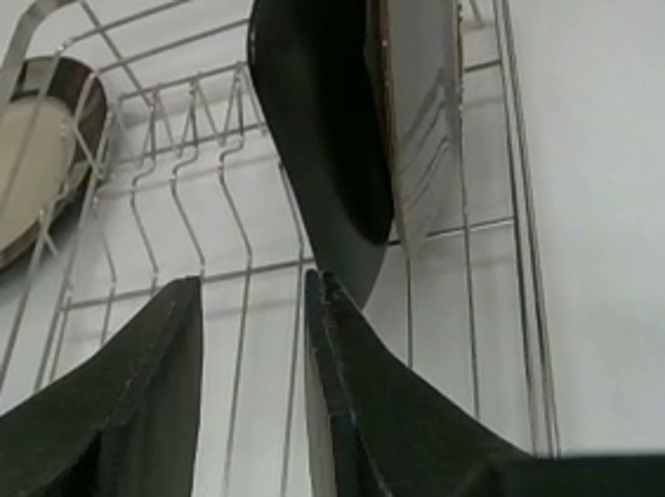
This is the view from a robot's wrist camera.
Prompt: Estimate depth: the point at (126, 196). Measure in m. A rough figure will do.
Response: 0.61 m

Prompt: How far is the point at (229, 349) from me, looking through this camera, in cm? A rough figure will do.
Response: 50 cm

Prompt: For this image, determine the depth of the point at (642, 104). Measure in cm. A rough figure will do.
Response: 48 cm

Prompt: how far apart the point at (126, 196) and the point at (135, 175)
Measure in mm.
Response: 18 mm

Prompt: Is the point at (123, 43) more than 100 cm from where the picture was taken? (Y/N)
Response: N

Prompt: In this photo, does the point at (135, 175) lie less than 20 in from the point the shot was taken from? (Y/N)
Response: N

